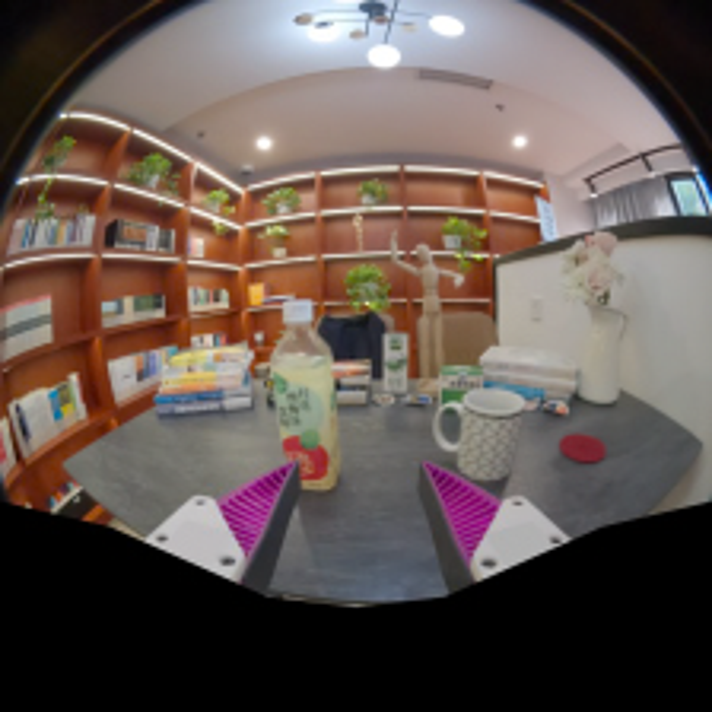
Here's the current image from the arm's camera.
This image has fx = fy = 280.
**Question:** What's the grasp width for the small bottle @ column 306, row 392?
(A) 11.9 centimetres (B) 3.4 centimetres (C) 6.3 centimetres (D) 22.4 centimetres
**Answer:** (C) 6.3 centimetres

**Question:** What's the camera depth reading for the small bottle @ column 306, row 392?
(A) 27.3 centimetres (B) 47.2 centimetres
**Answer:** (A) 27.3 centimetres

